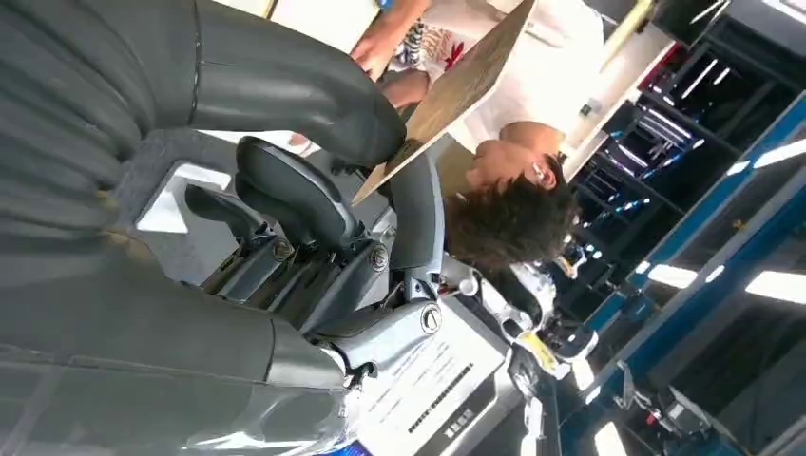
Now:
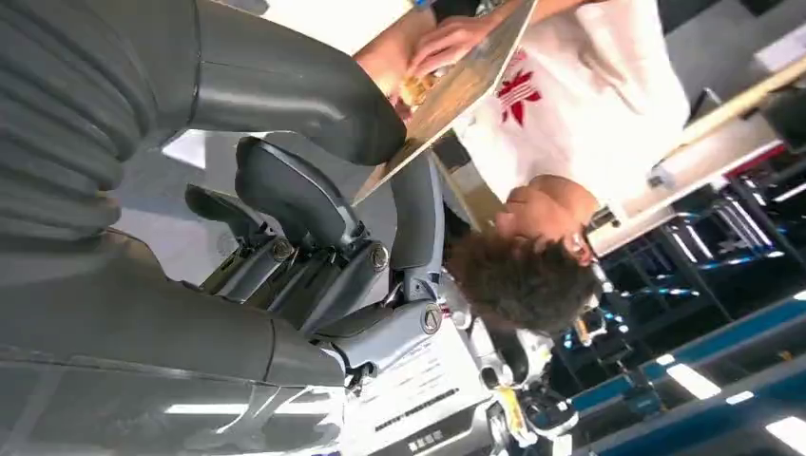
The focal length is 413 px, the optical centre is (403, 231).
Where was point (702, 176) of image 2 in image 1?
[621, 93]
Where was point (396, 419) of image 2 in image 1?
[425, 414]
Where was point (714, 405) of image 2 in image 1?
[697, 288]
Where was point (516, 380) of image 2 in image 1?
[534, 322]
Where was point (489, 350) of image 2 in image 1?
[502, 305]
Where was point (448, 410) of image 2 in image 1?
[470, 387]
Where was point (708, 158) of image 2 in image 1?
[621, 76]
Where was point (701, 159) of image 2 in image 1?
[616, 78]
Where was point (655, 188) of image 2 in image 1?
[587, 116]
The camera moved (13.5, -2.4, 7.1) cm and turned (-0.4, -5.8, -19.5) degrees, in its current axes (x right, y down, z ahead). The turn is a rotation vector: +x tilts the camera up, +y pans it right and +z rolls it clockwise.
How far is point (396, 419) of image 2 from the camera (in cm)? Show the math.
In image 1: (425, 414)
Lens distortion: small
Corrected for the turn = (425, 414) rotated by (0.4, 5.8, 19.5) degrees = (404, 415)
Parallax in x = 404 - 396 = 8 px, too small to triangulate
Depth ≈ 706.9 cm
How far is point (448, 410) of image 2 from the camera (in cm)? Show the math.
In image 1: (470, 387)
Lens distortion: small
Corrected for the turn = (470, 387) rotated by (0.4, 5.8, 19.5) degrees = (456, 407)
Parallax in x = 456 - 448 = 8 px, too small to triangulate
Depth ≈ 675.4 cm
